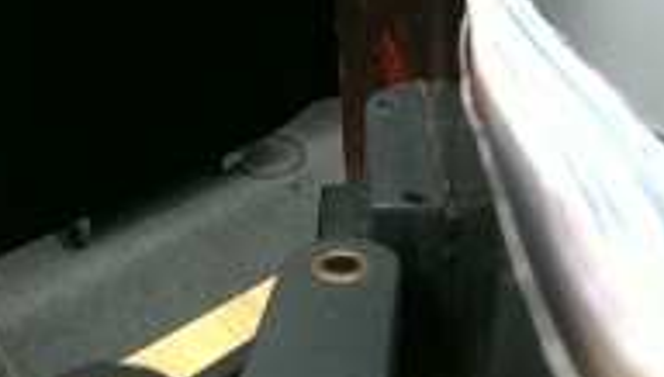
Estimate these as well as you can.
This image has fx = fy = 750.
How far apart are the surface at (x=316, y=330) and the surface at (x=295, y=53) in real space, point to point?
1.65 m.
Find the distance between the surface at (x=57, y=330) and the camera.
1.48 m.
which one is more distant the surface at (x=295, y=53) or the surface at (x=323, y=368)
The surface at (x=295, y=53).
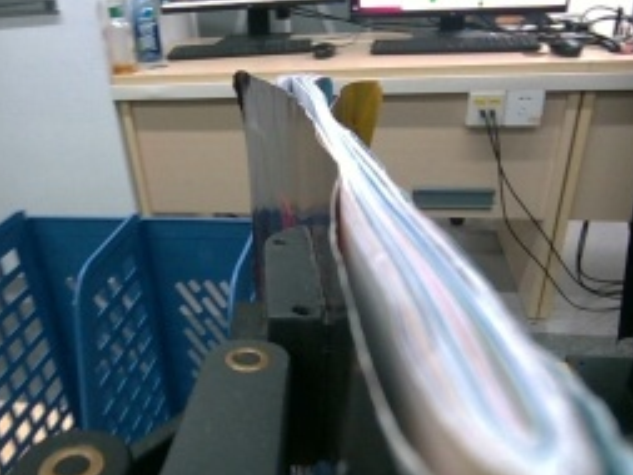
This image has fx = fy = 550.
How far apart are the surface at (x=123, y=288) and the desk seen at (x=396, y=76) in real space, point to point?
1.13 m.
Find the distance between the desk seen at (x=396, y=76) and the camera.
1.32 m.
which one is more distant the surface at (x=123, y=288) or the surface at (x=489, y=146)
The surface at (x=489, y=146).
